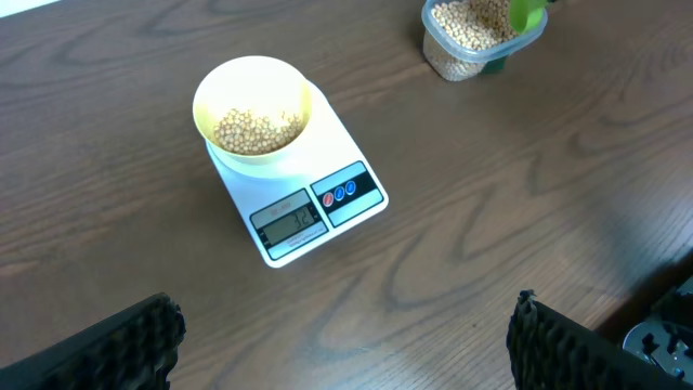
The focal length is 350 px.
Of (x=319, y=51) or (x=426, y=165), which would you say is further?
(x=319, y=51)

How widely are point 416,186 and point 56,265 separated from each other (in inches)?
15.40

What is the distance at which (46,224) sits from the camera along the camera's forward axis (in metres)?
0.364

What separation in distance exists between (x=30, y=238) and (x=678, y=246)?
0.736m

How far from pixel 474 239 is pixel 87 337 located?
390mm

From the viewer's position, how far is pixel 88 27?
1.526 ft

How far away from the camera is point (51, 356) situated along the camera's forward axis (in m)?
0.064

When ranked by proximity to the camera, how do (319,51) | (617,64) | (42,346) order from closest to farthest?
(42,346)
(319,51)
(617,64)

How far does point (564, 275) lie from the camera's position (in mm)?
401

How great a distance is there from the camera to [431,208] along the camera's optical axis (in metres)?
0.416

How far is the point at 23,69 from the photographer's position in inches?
16.97

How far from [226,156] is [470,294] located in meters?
0.299

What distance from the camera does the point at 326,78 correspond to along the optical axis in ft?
1.550

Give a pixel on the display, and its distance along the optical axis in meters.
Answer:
(288, 221), 0.373 meters

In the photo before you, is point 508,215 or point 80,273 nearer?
point 80,273

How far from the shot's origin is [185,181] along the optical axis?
398 mm

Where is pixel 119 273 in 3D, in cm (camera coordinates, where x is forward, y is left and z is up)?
(35.4, 23.3, -7.9)

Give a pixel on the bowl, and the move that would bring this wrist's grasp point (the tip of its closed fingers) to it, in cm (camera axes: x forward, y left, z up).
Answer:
(256,121), offset (29.1, 10.1, 11.4)

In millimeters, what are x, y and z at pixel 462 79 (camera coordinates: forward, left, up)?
(485, -157, 160)
